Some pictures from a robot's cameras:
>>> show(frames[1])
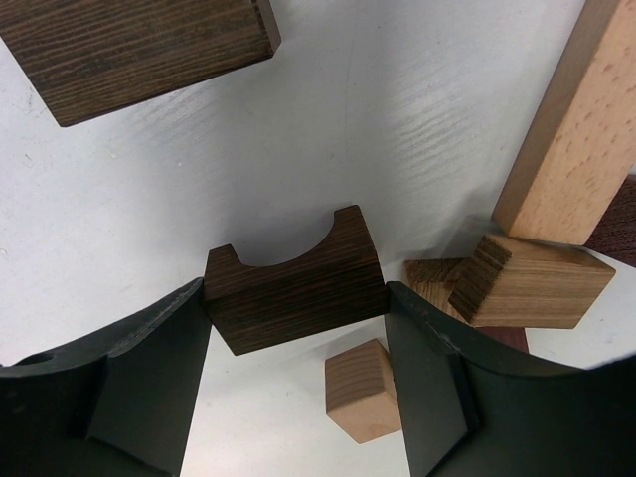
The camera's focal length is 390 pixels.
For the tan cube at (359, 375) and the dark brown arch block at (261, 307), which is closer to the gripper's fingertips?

the dark brown arch block

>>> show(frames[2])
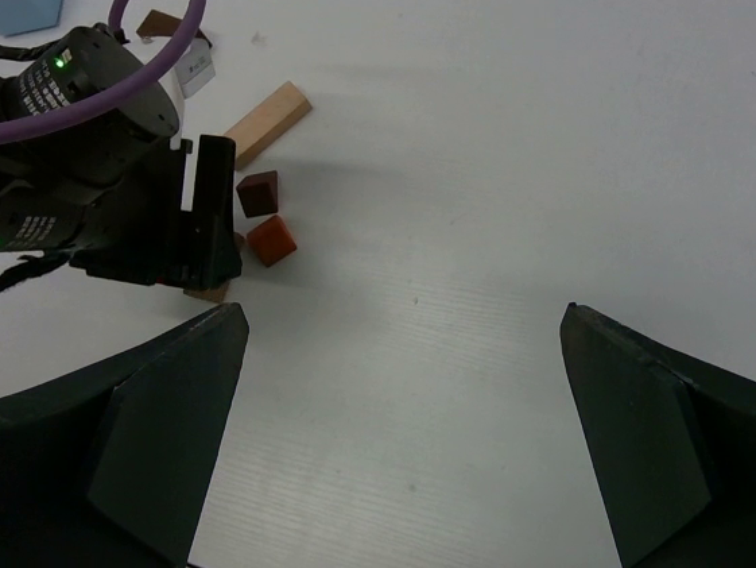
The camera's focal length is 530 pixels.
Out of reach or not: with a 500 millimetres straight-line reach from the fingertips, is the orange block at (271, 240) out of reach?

no

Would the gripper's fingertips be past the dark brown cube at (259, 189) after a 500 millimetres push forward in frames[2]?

yes

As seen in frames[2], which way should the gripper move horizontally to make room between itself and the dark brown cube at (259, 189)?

right

